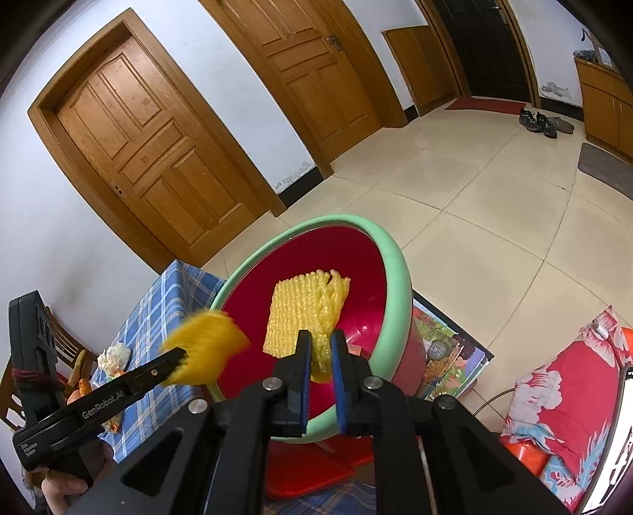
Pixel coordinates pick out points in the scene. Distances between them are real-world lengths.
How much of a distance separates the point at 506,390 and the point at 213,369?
26.09 inches

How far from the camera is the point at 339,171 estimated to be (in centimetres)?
166.7

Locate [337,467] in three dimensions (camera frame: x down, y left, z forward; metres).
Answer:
(0.254, -0.027, 0.248)

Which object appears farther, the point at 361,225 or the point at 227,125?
the point at 227,125

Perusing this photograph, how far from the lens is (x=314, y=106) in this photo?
156.3 cm

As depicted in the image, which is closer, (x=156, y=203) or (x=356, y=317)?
(x=356, y=317)

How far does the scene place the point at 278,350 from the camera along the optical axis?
14.4 centimetres

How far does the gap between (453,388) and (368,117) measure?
2.19 m

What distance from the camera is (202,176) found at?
4.849ft

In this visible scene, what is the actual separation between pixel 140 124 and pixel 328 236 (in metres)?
1.73

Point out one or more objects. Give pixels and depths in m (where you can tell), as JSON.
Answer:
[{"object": "picture book", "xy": [447, 357], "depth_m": 0.344}, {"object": "red floral cushion", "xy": [566, 396]}]

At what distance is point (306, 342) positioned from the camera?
10.4 cm

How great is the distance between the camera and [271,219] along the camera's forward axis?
1.68 metres

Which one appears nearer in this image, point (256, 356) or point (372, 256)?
point (372, 256)

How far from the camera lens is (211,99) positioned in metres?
1.07

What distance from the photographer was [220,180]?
154.9cm

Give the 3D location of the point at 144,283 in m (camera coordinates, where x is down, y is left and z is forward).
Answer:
(0.059, 1.225, 1.405)

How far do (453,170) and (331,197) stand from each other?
2.499ft
